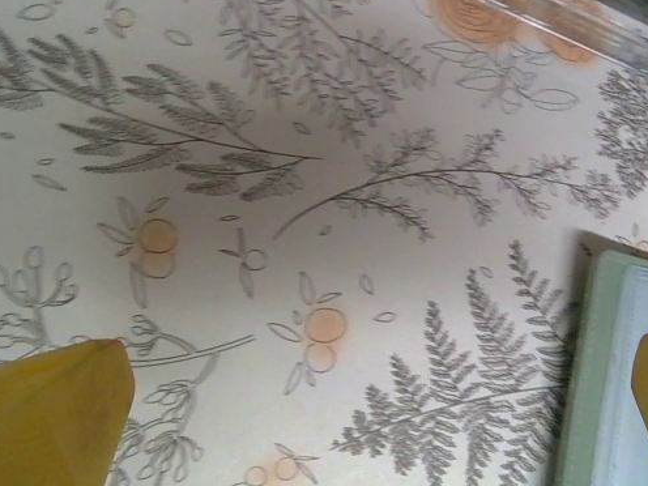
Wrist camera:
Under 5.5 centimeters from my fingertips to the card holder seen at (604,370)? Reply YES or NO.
NO
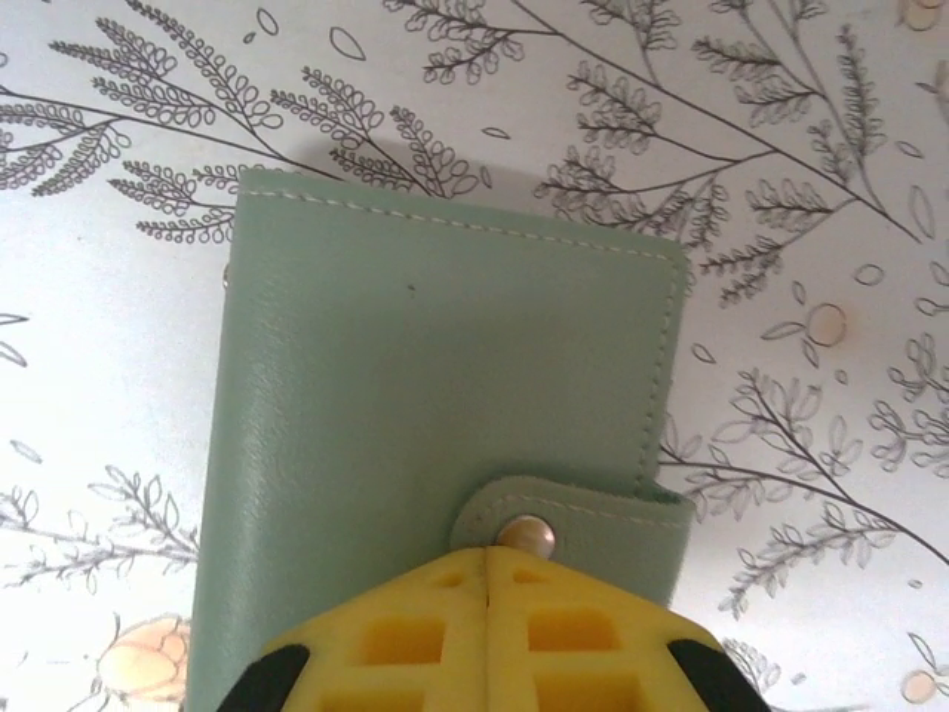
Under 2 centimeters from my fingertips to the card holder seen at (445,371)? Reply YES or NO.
NO
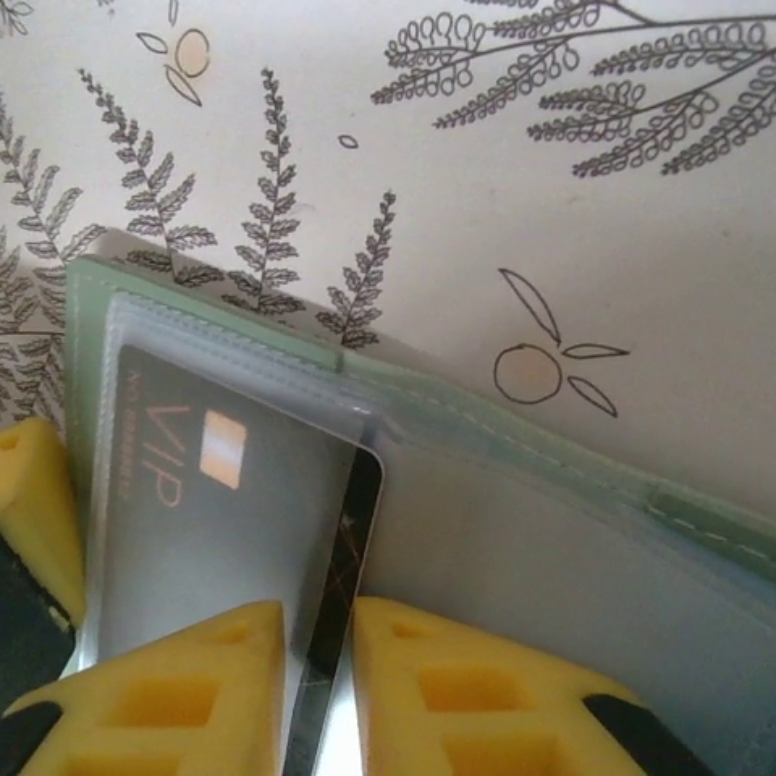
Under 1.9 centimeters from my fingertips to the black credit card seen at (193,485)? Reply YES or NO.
NO
